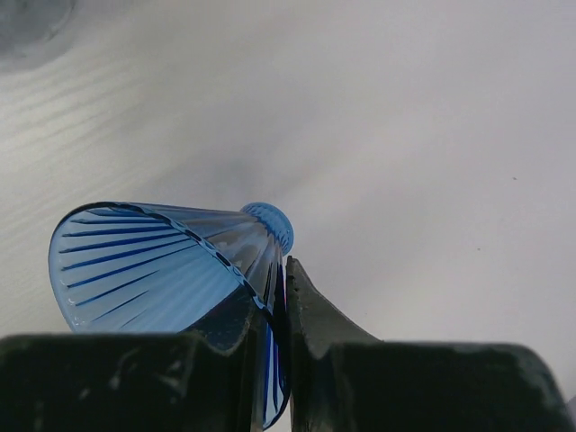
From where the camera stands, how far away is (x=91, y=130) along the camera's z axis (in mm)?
183

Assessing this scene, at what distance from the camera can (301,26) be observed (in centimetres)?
20.7

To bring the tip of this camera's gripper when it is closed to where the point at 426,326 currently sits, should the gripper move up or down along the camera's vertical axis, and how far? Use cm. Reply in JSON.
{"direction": "down", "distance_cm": 7.3}

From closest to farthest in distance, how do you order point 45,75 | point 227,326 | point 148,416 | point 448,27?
point 148,416, point 227,326, point 45,75, point 448,27

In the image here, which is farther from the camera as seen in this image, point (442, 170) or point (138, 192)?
point (442, 170)

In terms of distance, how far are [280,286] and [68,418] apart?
0.274 ft

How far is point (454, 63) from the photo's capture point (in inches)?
9.89

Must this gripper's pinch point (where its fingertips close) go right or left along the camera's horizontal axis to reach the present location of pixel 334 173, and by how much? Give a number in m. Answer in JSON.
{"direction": "right", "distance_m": 0.035}

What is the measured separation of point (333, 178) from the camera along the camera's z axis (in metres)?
0.239

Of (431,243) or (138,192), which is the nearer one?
(138,192)

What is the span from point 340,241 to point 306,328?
179 mm

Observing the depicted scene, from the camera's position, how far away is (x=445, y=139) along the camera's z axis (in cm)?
26.4

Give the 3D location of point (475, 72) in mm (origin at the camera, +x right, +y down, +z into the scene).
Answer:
(139, -109, 259)

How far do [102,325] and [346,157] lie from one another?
0.565ft

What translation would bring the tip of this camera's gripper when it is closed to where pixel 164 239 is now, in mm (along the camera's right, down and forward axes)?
(-47, -12, -5)

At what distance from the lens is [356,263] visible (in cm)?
26.2

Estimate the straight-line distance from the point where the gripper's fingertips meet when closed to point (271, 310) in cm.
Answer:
5.5

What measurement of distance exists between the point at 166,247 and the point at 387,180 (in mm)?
168

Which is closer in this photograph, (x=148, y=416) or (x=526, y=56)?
(x=148, y=416)

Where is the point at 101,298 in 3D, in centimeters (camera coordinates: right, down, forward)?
(-7.3, 3.1, 13.8)

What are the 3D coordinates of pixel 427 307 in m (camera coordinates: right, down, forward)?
(0.120, 0.076, 0.300)

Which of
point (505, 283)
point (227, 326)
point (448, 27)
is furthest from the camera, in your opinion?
point (505, 283)

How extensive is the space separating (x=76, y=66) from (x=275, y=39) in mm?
107

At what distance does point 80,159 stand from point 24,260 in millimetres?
62

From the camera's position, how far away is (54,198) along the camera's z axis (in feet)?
0.604

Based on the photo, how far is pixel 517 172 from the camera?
0.980ft

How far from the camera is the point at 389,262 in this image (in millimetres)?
273
